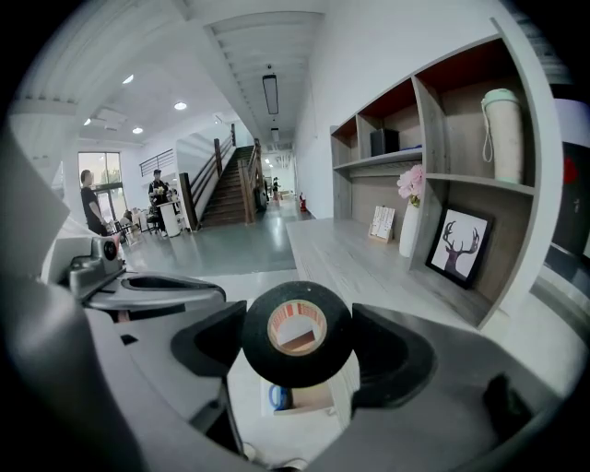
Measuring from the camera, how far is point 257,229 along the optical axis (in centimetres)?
240.5

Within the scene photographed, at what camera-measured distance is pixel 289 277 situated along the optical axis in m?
1.17

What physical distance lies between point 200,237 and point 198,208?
1045 mm

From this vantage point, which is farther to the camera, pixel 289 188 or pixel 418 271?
pixel 289 188

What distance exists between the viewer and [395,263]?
0.39m

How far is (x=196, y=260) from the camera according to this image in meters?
1.49

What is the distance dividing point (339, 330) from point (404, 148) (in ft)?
2.08

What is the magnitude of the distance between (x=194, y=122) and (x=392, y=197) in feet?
15.36

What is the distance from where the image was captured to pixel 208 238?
85.60 inches

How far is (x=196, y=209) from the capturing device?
2779mm

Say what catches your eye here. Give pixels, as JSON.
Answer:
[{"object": "black tape roll", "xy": [297, 334]}]

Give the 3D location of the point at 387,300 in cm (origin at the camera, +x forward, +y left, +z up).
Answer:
(26.5, -20.2, -14.9)

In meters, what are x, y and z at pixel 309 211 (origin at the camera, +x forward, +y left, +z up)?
(3.060, -0.246, 0.526)

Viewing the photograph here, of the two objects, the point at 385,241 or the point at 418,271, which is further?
the point at 385,241

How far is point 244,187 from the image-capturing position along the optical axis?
2.54 m

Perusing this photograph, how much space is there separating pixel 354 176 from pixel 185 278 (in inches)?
35.29

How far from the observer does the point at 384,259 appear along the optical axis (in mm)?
418

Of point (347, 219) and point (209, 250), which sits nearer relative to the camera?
point (347, 219)
